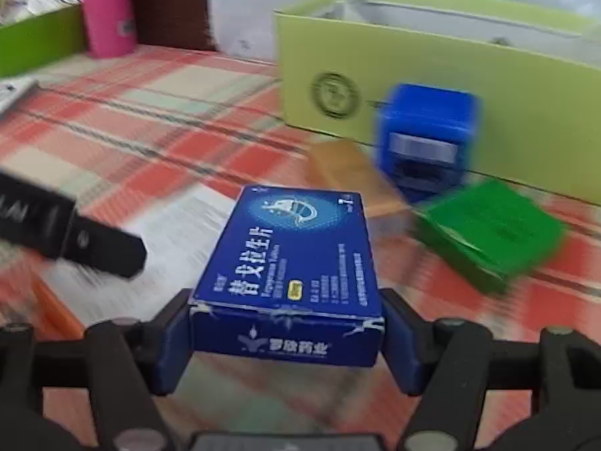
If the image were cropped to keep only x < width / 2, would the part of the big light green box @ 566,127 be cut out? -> yes
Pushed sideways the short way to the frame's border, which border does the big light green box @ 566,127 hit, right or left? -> right
